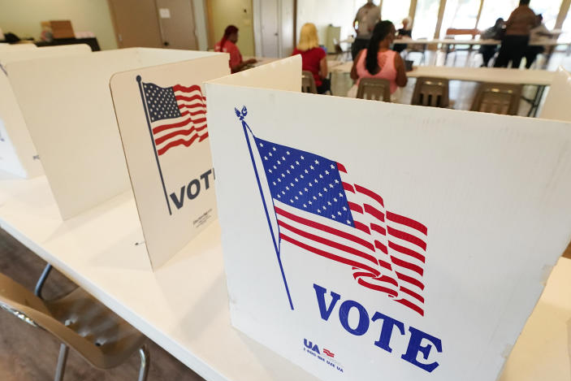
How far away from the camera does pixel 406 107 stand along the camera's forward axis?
1.16 feet

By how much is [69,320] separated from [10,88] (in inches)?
37.2

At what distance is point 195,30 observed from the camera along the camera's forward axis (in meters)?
5.83

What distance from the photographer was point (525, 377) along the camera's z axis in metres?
0.67

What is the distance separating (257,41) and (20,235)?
7.41 m

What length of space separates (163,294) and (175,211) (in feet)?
0.75

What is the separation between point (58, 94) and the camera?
94 centimetres

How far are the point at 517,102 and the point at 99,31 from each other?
208 inches

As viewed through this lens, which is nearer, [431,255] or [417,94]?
[431,255]

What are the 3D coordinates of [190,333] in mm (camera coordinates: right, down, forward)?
(-222, 326, 724)

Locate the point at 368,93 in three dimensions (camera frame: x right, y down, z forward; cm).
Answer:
(68, -81, 264)

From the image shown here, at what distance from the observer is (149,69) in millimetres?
737

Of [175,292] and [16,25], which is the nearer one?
[175,292]

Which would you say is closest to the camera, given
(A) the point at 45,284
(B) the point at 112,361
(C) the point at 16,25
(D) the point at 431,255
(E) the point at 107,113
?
(D) the point at 431,255

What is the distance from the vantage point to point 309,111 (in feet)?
1.36

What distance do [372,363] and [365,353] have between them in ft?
0.06

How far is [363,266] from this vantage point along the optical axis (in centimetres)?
49

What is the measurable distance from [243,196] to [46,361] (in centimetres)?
155

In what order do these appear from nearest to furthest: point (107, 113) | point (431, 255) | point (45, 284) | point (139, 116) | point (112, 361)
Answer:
1. point (431, 255)
2. point (139, 116)
3. point (112, 361)
4. point (107, 113)
5. point (45, 284)

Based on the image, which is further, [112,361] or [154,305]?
[112,361]

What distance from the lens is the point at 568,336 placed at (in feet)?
2.39

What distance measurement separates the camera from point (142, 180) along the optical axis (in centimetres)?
77

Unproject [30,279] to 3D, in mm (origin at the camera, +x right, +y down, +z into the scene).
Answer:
(-1528, 529, 1783)
